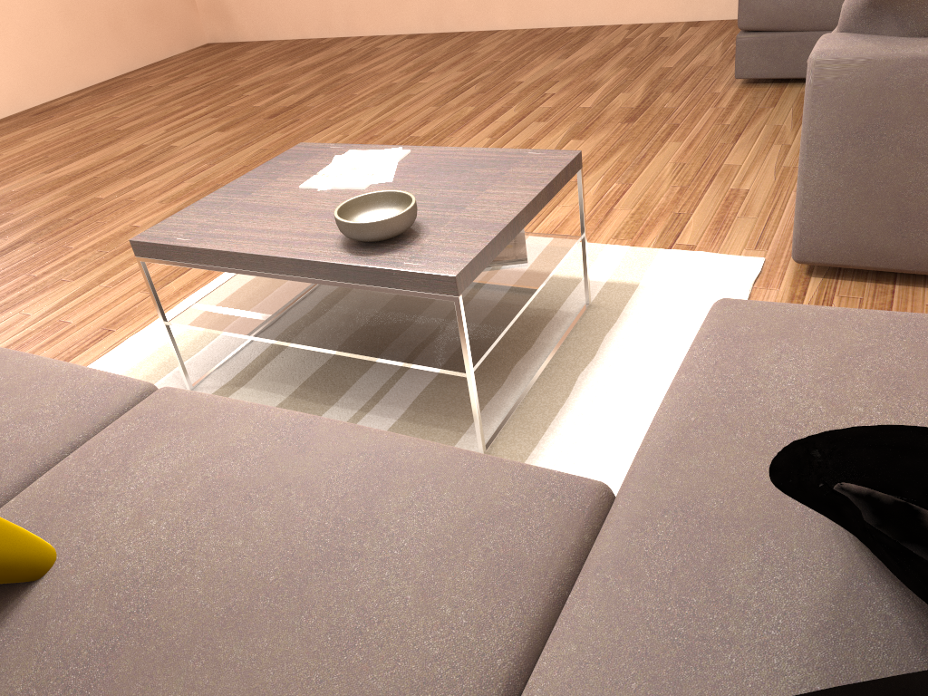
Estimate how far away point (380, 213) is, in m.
2.102
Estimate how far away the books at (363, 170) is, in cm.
265.9
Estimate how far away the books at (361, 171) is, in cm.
264.7
